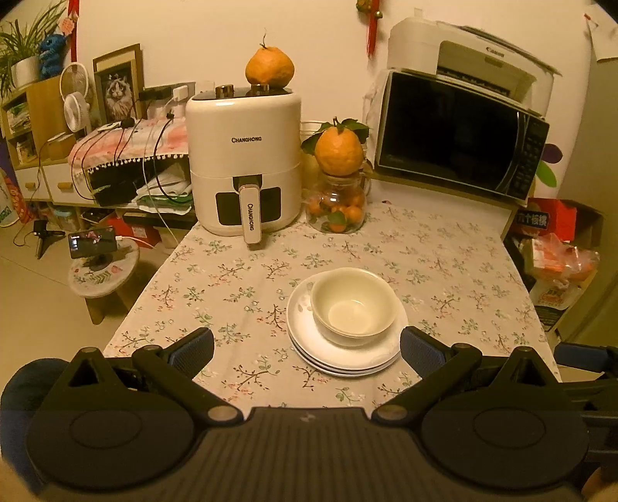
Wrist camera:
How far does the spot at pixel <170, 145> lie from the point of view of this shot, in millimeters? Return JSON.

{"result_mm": 783}

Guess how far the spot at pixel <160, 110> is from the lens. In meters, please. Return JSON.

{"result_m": 0.913}

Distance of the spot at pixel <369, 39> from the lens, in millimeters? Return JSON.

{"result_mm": 692}

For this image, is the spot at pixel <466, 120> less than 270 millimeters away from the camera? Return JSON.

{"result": false}

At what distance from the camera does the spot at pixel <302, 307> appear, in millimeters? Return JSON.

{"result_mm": 424}

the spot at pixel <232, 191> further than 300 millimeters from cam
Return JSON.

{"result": true}

